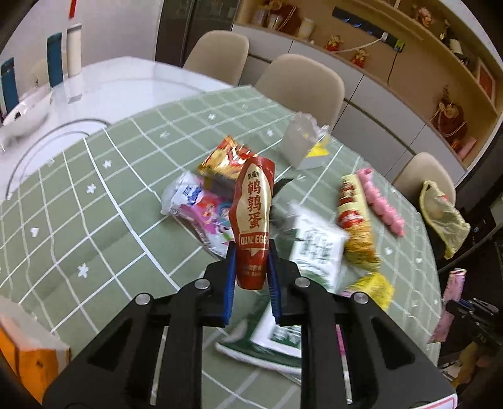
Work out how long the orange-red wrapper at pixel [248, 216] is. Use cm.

8.1

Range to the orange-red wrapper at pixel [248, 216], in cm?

11.1

